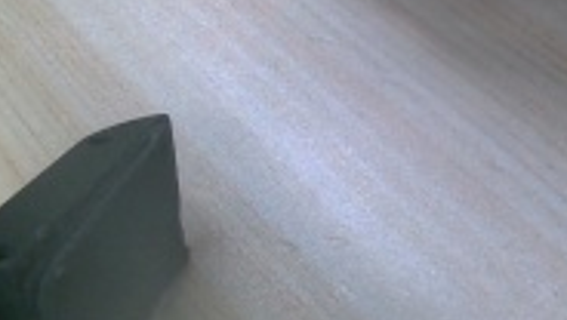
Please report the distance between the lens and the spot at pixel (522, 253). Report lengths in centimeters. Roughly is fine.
10 cm or so.
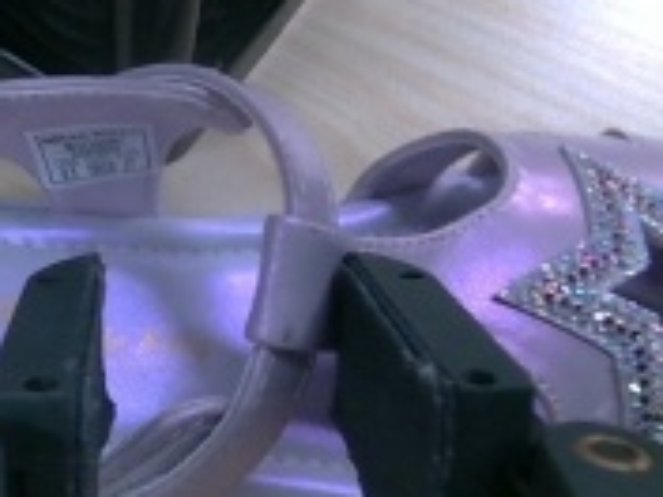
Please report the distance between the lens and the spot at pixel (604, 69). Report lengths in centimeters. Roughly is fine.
21 cm or so.
